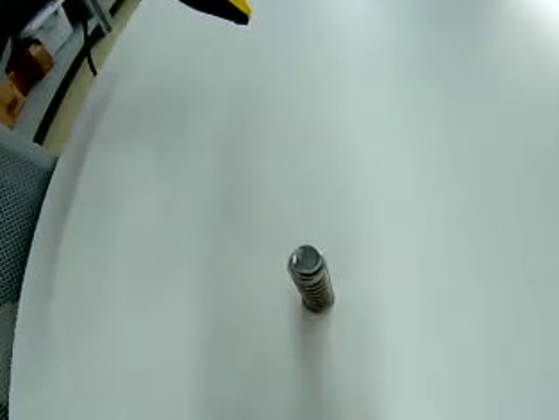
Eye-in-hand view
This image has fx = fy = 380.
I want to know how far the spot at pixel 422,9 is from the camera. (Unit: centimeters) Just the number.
30.9
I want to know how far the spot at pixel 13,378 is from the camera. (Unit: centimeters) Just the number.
20.0
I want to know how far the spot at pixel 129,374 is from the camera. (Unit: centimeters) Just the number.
18.8
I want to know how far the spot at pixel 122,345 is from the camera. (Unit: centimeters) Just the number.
19.7
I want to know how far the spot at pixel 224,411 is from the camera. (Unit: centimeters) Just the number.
17.1
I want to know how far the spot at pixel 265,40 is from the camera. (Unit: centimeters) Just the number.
30.9
